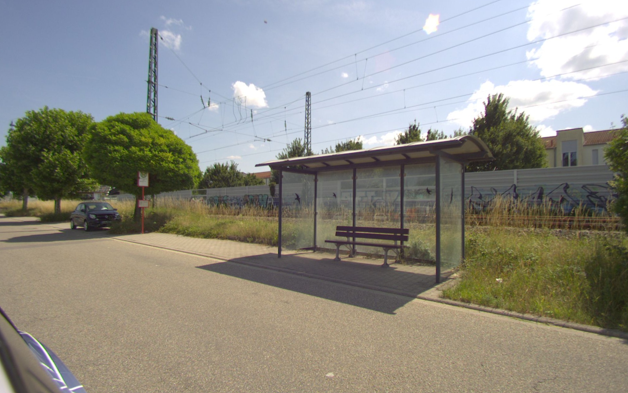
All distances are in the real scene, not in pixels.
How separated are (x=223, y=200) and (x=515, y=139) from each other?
35.4 metres

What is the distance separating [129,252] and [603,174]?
24612 millimetres

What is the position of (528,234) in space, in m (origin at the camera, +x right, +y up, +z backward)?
(4.22, -0.73, -6.50)

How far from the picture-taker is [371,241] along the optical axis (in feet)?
28.1

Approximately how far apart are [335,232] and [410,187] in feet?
63.7

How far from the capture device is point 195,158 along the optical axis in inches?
715

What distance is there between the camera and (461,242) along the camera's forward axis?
7256 mm

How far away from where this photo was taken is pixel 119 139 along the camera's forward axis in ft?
48.5

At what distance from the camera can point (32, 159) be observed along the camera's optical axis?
84.7 feet

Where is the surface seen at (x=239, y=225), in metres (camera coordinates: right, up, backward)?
(-3.10, -1.16, -13.51)

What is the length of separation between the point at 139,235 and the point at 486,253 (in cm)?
1406

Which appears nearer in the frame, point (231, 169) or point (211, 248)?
point (211, 248)

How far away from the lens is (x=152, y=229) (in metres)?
16.1

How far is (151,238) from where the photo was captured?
1360cm

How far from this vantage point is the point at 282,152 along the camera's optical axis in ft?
134

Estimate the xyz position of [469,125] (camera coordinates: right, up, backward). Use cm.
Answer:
(1279, 568, -2718)

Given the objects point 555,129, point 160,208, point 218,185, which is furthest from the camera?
point 218,185

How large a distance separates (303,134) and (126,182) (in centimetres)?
2103

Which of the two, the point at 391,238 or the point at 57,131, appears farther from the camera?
the point at 57,131

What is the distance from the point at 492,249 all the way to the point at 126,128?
15.6 m

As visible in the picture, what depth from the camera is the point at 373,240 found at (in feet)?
27.8

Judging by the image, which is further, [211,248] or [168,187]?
[168,187]

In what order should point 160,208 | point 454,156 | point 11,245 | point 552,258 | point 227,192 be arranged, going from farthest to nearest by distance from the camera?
point 227,192, point 160,208, point 11,245, point 454,156, point 552,258
